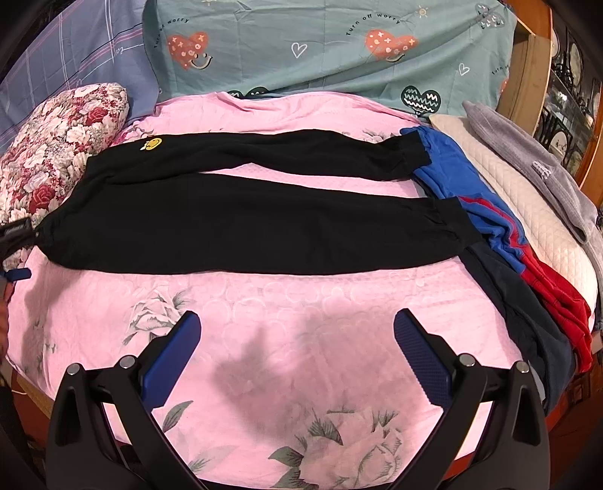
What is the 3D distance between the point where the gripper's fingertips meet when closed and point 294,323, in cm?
9.8

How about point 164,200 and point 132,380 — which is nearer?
point 132,380

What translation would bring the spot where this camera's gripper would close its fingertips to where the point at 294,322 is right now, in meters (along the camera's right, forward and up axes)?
(-0.005, 0.092, -0.036)

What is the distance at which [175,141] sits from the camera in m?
0.416

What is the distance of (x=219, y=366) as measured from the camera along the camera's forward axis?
18.2cm

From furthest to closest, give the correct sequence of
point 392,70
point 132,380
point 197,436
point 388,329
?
point 392,70, point 388,329, point 197,436, point 132,380

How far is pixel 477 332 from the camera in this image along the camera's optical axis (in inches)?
8.18

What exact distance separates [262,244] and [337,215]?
112mm

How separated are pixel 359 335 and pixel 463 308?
0.149 metres

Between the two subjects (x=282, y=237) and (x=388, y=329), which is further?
(x=282, y=237)

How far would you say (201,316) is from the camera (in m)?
0.216

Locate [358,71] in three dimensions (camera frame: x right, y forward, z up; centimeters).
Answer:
(18.2, 53.5, 53.2)

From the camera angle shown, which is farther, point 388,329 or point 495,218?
point 495,218

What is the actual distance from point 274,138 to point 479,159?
0.506 metres

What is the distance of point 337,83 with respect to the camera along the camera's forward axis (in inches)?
22.47

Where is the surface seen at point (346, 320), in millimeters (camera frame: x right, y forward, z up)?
(48, 225, -73)

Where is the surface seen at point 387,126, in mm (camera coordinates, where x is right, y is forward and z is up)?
(246, 546, 336)

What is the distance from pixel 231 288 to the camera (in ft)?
0.793

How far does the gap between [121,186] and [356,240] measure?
0.431 m

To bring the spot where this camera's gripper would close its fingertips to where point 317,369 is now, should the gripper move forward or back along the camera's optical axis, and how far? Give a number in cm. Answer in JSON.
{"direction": "forward", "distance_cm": 5.8}

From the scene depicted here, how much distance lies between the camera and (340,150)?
1.391ft

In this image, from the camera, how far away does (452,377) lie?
5.8 cm

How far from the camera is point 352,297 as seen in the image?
0.243m

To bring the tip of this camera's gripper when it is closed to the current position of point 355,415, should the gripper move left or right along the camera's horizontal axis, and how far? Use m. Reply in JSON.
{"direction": "right", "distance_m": 0.047}

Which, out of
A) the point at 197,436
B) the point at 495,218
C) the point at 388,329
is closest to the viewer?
the point at 197,436

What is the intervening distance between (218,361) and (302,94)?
2.195 ft

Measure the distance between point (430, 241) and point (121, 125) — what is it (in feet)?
2.818
